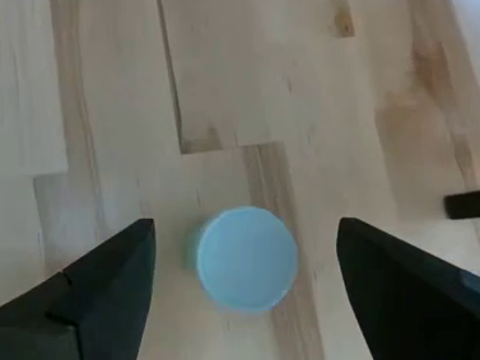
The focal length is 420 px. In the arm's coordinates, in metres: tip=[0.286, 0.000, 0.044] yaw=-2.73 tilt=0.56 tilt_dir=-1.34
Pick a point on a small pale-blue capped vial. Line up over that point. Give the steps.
Small pale-blue capped vial: at (246, 257)
Going straight down, the gripper lands at: (257, 243)
Gap right in the picture ≈ -0.004 m
Gap up in the picture ≈ -0.004 m
Picture right, in the arm's axes = (cos(yaw), sin(yaw)) = (cos(-2.73), sin(-2.73)) = (-0.916, -0.400)
Picture up, in the arm's axes = (-sin(yaw), cos(yaw)) = (0.400, -0.916)
Move = gap right × picture right + gap up × picture up = -0.004 × (-0.916, -0.400) + (-0.004) × (0.400, -0.916) = (0.002, 0.005) m
Goal = tip + move = (0.286, 0.000) + (0.002, 0.005) = (0.288, 0.005) m
Distance to move = √(0.002² + 0.005²) = 0.005 m
Already lined up (within 0.02 m)? 0.005 < 0.02, so yes
